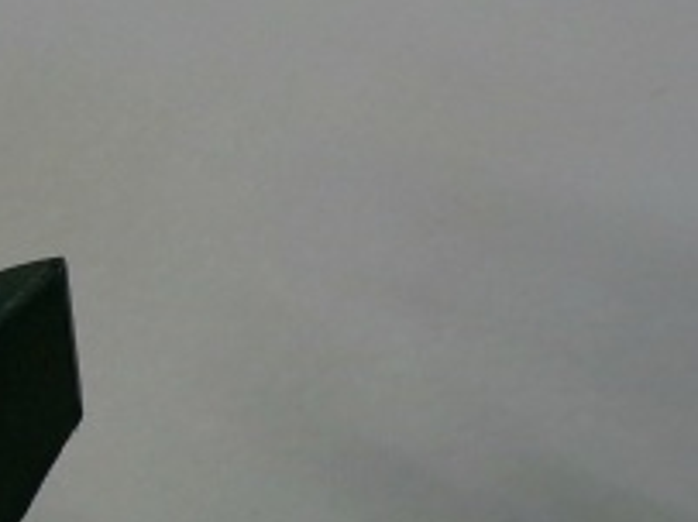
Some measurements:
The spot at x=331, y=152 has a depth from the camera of 19.5 cm.
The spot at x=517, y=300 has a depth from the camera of 15.6 cm.
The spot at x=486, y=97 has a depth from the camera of 20.0 cm.
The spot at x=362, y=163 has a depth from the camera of 19.0 cm.
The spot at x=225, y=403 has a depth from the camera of 15.0 cm.
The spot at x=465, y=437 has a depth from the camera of 13.8 cm.
